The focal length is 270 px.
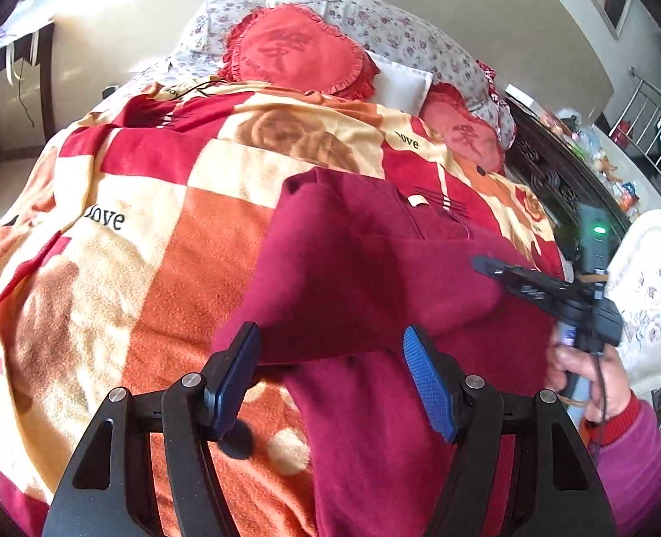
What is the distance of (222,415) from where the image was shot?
0.221 ft

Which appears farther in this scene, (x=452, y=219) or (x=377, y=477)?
(x=452, y=219)

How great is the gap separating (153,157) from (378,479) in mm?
349

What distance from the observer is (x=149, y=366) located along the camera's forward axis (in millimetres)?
149

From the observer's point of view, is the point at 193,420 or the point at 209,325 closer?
the point at 193,420

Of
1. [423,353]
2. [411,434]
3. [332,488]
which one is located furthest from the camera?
[411,434]

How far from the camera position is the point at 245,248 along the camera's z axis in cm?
22.7

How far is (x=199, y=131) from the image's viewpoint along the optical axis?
28.0 centimetres

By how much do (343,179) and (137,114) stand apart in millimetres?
337

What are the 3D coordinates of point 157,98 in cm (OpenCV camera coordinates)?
(-31.8, -31.0, 34.6)

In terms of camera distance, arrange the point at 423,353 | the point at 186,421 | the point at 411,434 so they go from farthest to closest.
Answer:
the point at 411,434
the point at 423,353
the point at 186,421

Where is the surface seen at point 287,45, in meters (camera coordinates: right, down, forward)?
(-0.107, -0.553, 0.494)

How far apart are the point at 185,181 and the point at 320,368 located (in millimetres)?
204

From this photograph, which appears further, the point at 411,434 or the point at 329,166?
the point at 329,166

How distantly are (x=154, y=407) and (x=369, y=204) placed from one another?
0.25 m

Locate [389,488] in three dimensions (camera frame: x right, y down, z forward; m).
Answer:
(0.044, 0.164, 0.148)

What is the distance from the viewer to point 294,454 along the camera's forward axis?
156mm

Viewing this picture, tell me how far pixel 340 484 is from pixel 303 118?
1.347 ft

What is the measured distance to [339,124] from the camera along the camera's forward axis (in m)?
0.37

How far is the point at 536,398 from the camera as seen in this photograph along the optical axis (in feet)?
0.20

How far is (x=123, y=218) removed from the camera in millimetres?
189

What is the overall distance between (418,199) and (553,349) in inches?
9.36

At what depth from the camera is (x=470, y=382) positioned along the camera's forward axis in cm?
7.4
